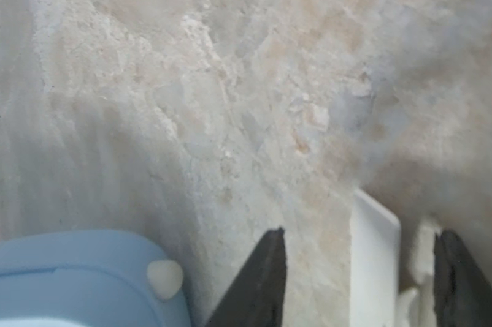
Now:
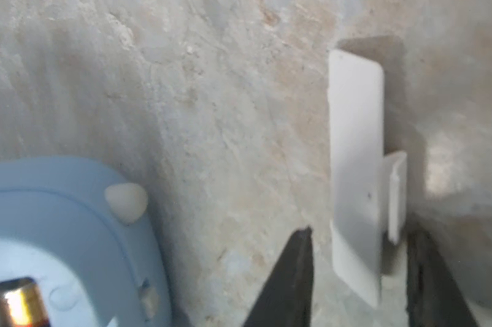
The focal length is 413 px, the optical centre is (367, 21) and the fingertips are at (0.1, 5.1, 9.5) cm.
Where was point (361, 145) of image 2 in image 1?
[378, 280]
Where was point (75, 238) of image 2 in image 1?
[120, 317]
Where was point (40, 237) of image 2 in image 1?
[91, 316]
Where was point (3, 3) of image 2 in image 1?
[62, 74]
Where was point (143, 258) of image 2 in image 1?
out of view
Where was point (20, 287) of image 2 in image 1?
out of view
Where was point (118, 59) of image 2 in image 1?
[162, 146]
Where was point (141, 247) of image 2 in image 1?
[175, 321]
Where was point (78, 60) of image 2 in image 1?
[126, 138]
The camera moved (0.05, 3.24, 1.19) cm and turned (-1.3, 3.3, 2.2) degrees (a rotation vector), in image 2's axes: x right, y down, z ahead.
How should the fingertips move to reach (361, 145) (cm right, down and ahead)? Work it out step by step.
In image 1: (378, 280)
Lens distortion: small
With the camera's turn undone = (378, 280) rotated by (1.3, -3.3, -2.2) degrees = (364, 267)
Shift in y = 267 − 145 = 122 px
Pixels from centre = 267 − 21 = 246 px
Depth = (focal length × move down − pixels from centre × move ahead) / shift = (413 × 3.24 − 246 × 1.19) / 122 = (1338.12 − 292.74) / 122 = 1045.38 / 122 = 8.6 cm
Right of the camera ≈ -0.1 cm
Down from the camera ≈ 2.4 cm
Offset = (right, down, depth) − fingertips = (-0.1, 2.4, 8.6) − (0.1, 5.1, 9.5) = (-0.2, -2.7, -0.9) cm
Would the fingertips close on that exact spot? no
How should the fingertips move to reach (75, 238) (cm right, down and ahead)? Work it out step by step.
In image 1: (120, 317)
Lens distortion: small
With the camera's turn undone = (120, 317) rotated by (1.3, -3.3, -2.2) degrees = (103, 323)
Shift in y = 323 − 238 = 85 px
Pixels from centre = 323 − 21 = 302 px
Depth = (focal length × move down − pixels from centre × move ahead) / shift = (413 × 3.24 − 302 × 1.19) / 85 = (1338.12 − 359.38) / 85 = 978.74 / 85 = 11.5 cm
Right of the camera ≈ -8.1 cm
Down from the camera ≈ 5.7 cm
Offset = (right, down, depth) − fingertips = (-8.1, 5.7, 11.5) − (0.1, 5.1, 9.5) = (-8.2, 0.6, 2.0) cm
Would the fingertips close on that exact spot? no
